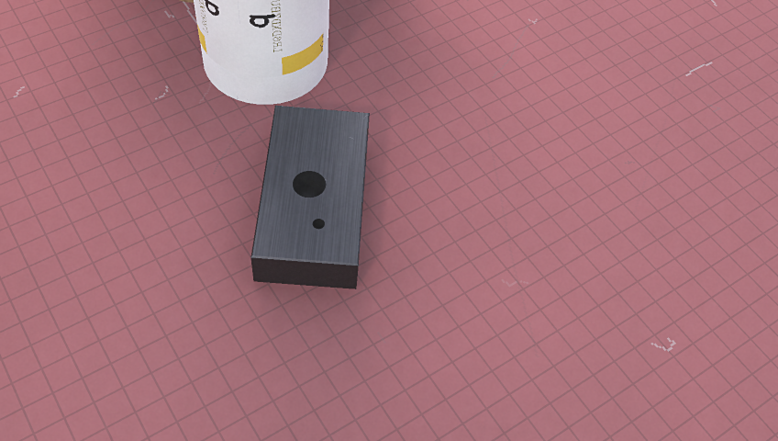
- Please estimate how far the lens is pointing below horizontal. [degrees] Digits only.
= 56
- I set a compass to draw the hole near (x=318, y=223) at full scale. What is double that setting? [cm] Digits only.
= 0.4
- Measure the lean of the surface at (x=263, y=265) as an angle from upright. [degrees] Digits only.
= 0
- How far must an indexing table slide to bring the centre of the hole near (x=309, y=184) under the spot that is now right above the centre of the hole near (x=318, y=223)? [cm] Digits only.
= 1.6
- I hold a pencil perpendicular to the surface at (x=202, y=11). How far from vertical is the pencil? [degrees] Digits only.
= 89
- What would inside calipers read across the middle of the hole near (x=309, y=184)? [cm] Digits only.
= 1.1
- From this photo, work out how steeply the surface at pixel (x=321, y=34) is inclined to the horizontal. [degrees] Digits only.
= 90
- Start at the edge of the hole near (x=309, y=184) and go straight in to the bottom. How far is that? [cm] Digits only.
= 0.9
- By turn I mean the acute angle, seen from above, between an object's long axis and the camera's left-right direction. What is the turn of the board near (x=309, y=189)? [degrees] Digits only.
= 88
